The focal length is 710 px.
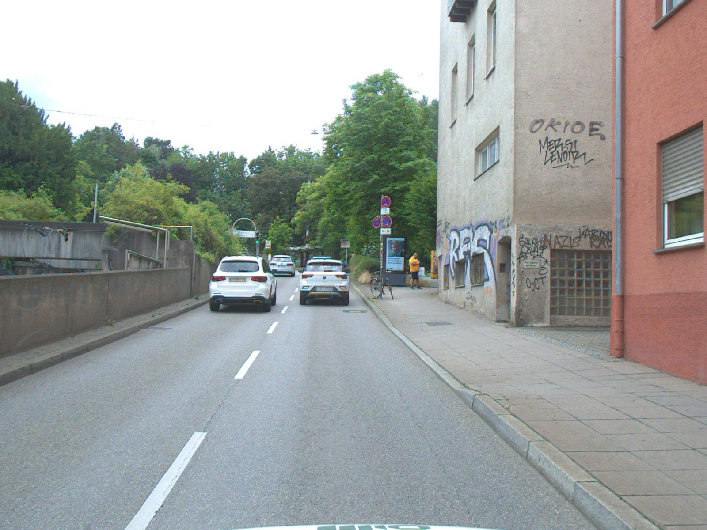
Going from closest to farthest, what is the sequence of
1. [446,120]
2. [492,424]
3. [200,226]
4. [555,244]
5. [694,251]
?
[492,424] → [694,251] → [555,244] → [446,120] → [200,226]

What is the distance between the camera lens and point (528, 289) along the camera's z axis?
15.9 m

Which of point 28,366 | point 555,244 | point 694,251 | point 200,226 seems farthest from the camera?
point 200,226

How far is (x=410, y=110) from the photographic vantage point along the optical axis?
39.5 metres

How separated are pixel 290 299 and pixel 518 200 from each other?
1349 cm

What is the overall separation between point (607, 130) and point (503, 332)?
5.00m

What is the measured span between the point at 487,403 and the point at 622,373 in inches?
103

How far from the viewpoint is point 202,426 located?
671 centimetres

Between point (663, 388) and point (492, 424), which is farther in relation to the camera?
point (663, 388)

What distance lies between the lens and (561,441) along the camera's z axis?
572cm

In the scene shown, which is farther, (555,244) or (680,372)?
(555,244)

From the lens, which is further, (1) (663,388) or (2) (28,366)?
(2) (28,366)

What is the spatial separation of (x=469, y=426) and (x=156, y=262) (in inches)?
585

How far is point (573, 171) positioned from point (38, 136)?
5240cm

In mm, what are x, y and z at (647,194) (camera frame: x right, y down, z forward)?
(4052, -923, 9923)

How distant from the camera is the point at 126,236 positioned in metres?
24.8

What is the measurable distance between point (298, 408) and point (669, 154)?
585 cm

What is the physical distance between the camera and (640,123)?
9.92 metres

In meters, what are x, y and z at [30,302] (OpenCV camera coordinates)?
(-4.78, 0.53, 10.45)

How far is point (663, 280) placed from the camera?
9.45 meters

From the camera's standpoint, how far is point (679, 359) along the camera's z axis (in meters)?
8.94

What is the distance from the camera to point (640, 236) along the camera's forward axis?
10.1 meters

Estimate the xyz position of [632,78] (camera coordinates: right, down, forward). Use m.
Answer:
(4.06, -2.59, 10.47)
